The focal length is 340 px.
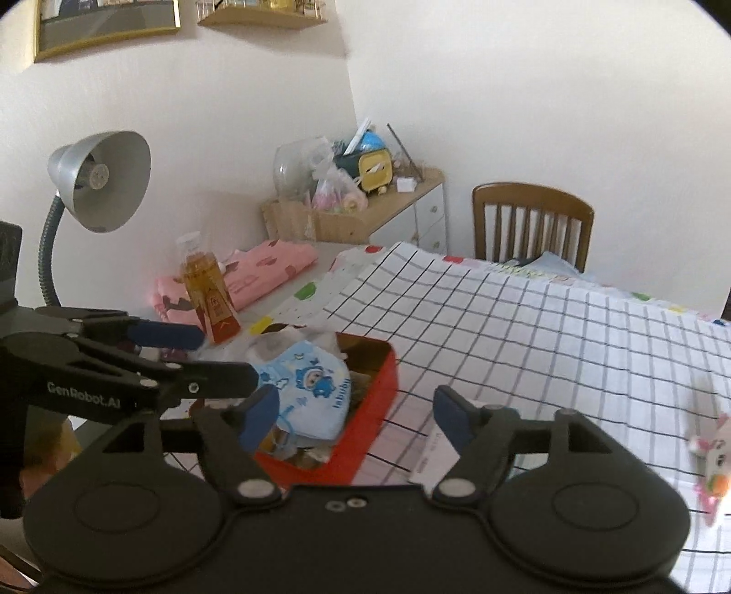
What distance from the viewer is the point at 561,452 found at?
0.064m

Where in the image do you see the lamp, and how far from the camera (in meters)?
[100, 181], 0.333 meters

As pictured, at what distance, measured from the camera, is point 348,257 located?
0.731m

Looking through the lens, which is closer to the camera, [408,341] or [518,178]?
[408,341]

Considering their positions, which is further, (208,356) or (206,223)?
(206,223)

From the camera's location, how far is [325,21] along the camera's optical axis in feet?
2.680

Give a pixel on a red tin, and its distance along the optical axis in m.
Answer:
(370, 411), 0.335 m

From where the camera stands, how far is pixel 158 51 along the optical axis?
1.740 ft

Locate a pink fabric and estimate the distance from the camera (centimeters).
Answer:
[255, 274], 72.4 centimeters

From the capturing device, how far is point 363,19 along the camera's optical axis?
0.970m

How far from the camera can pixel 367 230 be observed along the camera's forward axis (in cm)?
80.9

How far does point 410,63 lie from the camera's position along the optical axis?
1017 mm

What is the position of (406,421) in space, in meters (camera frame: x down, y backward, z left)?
(0.124, -0.369, -0.053)

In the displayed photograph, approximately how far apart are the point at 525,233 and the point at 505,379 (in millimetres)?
911

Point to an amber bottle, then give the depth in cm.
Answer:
(207, 288), 50.7 cm

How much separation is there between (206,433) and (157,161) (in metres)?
0.818

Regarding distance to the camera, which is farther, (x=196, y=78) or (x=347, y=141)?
(x=347, y=141)

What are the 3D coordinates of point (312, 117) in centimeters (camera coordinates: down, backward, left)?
(-67.9, -104.7, 16.3)

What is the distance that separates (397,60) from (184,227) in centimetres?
98.2

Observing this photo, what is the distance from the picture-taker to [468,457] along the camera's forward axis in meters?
0.067

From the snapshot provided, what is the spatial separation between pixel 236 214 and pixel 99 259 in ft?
1.351
